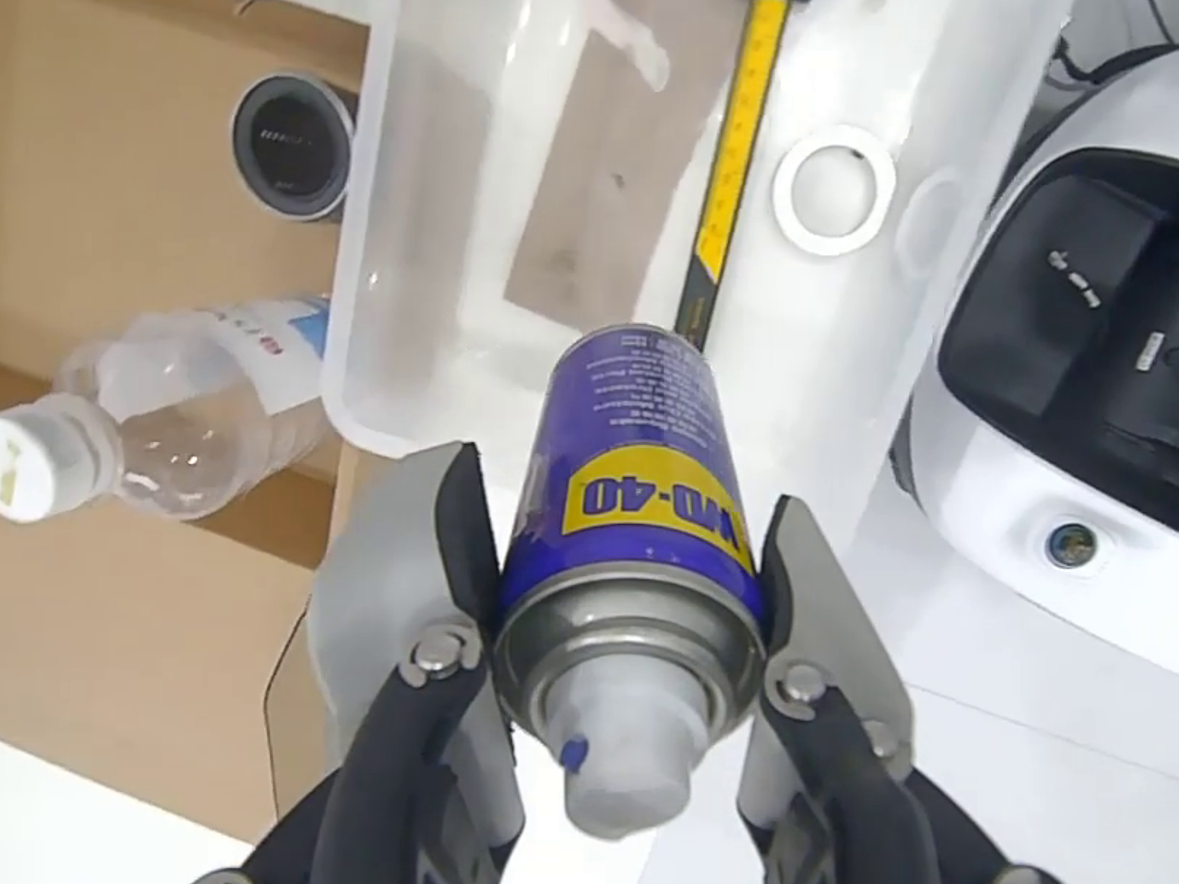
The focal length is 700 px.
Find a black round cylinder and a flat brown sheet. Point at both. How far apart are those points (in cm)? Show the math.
Black round cylinder: at (294, 146), depth ~ 25.3 cm
Flat brown sheet: at (597, 153), depth ~ 30.0 cm
Gap in the image plane ~ 11.1 cm
Depth gap = 30.0 - 25.3 = 4.7 cm
Straight-line distance = sqrt(gap in the image plane**2 + depth gap**2) = sqrt(11.1**2 + 4.7**2) = 12.1 cm
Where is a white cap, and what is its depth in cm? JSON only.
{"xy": [37, 464], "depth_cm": 17.4}
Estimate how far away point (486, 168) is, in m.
0.30
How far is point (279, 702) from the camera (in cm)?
30.4
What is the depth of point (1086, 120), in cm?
66.7
